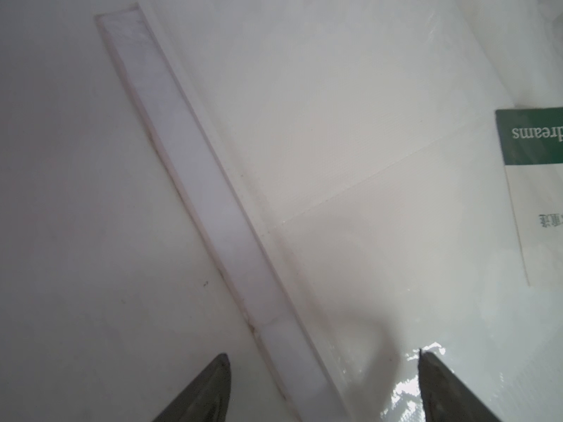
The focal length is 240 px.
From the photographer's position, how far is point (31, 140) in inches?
4.44

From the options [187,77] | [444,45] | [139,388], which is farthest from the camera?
[444,45]

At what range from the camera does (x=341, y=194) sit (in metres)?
0.119

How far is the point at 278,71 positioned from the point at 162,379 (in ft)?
0.481

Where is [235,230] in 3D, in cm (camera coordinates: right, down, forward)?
(-2.1, 0.9, 11.3)

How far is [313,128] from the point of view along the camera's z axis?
12.4cm

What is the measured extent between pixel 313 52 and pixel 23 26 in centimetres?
13.9

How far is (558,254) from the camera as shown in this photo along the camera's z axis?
0.129 meters

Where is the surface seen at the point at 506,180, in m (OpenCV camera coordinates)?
(0.137, -0.018, 0.133)

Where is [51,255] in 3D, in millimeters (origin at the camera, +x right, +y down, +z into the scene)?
(-96, 17, 106)

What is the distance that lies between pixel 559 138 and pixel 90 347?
28.3 cm

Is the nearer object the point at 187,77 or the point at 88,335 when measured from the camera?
the point at 88,335

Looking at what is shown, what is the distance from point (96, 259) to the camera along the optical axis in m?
0.107

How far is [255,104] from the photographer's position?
12.3 cm

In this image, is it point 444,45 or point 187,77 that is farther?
point 444,45

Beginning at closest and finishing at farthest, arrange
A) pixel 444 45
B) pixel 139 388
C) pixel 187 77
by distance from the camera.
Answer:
pixel 139 388 → pixel 187 77 → pixel 444 45

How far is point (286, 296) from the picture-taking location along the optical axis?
11.1cm

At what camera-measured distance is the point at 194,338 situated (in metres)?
0.105

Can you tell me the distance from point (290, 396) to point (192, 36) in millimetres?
172

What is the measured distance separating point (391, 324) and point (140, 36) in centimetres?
18.5

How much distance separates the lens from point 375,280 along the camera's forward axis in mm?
114

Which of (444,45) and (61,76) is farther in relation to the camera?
(444,45)

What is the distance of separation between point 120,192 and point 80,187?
16 mm
